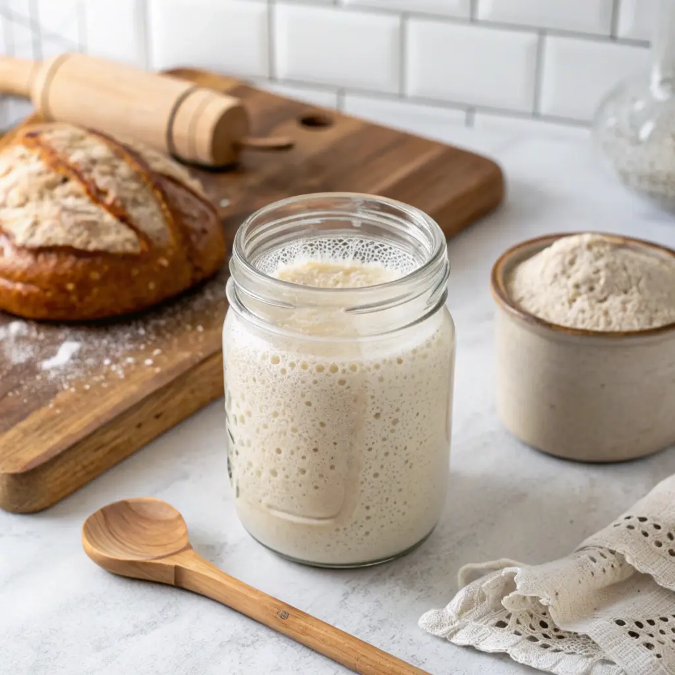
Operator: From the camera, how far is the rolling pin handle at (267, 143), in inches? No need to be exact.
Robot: 32 inches
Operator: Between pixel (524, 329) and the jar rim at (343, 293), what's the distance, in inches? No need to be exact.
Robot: 4 inches
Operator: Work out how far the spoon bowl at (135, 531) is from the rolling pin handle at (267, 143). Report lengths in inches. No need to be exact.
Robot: 12 inches
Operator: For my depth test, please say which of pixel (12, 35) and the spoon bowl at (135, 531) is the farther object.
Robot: Pixel (12, 35)
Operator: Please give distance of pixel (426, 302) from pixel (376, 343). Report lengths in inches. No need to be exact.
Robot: 1 inch
